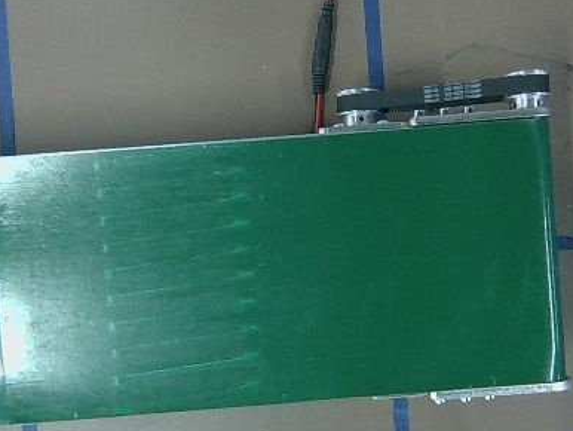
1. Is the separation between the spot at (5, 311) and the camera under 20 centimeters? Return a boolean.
false
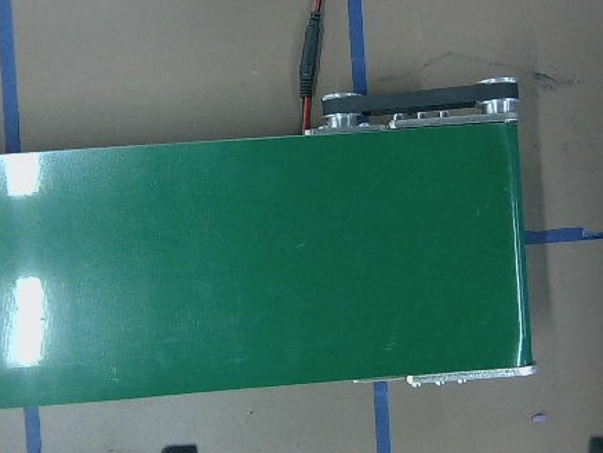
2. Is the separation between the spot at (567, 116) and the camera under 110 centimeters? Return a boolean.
true
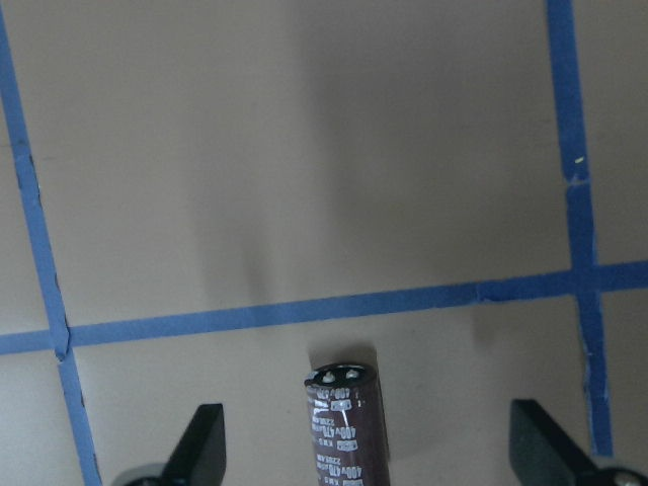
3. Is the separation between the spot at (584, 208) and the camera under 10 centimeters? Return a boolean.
false
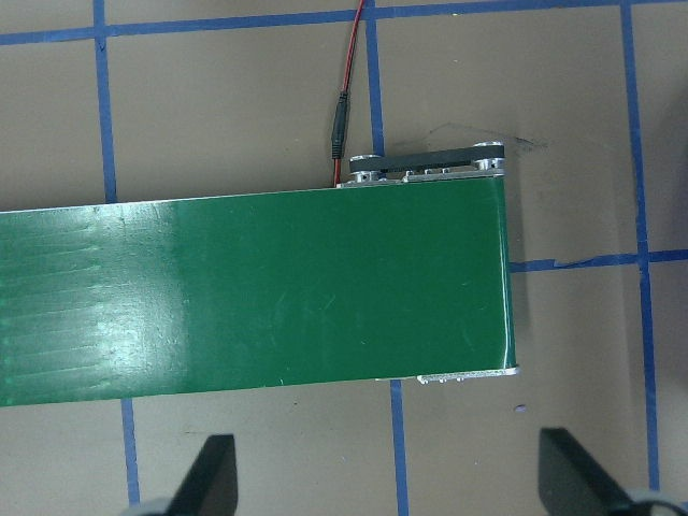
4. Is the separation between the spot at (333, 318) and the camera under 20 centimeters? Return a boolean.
false
